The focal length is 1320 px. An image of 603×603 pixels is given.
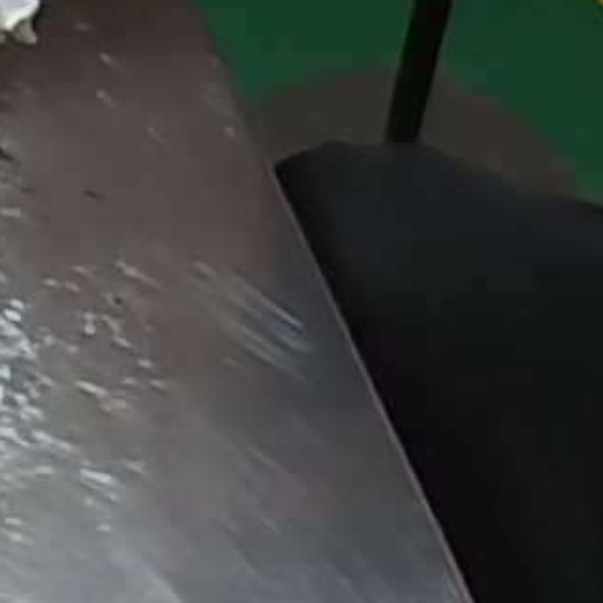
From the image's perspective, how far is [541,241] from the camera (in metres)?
0.442

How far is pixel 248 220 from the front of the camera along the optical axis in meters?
0.390

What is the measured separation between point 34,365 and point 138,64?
130 millimetres

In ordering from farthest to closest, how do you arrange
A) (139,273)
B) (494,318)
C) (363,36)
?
(363,36)
(494,318)
(139,273)

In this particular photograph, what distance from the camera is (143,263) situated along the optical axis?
0.370 metres

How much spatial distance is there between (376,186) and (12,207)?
0.133 metres

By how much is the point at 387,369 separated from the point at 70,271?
119 millimetres

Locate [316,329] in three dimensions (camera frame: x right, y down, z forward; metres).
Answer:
(0.004, 0.008, 0.364)

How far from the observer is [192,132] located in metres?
0.413

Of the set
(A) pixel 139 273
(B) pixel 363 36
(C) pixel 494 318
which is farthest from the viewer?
(B) pixel 363 36

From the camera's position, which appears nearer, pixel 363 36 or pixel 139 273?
pixel 139 273

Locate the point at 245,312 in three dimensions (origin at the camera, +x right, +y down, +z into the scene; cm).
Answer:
(-1.6, 0.3, 36.6)

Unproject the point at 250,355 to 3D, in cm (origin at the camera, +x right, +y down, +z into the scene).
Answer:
(-1.4, 1.5, 35.6)

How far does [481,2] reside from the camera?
1255mm

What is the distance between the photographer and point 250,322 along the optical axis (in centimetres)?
36.4

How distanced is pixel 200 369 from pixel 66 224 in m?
0.061

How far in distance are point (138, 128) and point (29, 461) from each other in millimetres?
130

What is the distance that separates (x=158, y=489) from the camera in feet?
1.060

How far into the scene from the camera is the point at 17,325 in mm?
347

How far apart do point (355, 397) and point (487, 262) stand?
0.109 m

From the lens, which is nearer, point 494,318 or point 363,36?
point 494,318

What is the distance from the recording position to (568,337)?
1.431 feet
